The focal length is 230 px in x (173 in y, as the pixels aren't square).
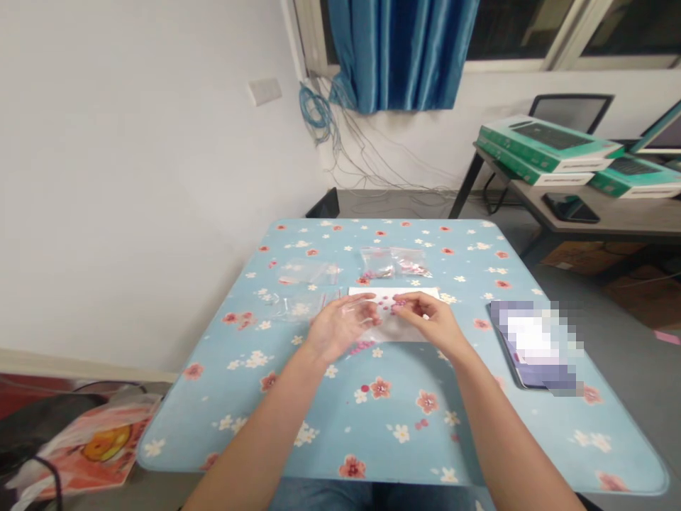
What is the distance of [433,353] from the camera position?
33.0cm

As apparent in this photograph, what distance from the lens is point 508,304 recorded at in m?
0.38

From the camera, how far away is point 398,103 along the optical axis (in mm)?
1451

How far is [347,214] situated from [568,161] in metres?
1.44

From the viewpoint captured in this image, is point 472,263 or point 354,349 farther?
point 472,263

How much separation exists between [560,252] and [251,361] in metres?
1.55

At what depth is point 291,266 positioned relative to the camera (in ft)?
1.66

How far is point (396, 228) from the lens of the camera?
0.58 metres

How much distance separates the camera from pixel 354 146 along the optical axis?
70.54 inches

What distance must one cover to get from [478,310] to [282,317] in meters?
0.34

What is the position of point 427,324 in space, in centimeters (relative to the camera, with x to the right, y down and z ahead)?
(11.3, 11.9, 28.2)

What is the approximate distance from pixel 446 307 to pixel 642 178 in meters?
0.72

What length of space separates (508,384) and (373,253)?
1.141ft

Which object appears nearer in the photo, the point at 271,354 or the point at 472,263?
the point at 271,354

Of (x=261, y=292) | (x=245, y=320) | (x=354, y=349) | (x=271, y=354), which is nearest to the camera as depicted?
(x=354, y=349)

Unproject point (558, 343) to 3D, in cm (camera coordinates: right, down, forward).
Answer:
(31.9, 17.2, 30.0)

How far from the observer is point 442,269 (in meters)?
0.46

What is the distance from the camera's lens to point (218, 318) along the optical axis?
0.43 metres

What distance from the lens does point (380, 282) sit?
0.45 metres

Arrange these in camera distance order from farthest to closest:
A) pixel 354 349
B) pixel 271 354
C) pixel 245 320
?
pixel 245 320 → pixel 271 354 → pixel 354 349

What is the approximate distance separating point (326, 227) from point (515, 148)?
72.3 centimetres

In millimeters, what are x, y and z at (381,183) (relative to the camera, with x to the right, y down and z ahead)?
(386, -883, 2060)
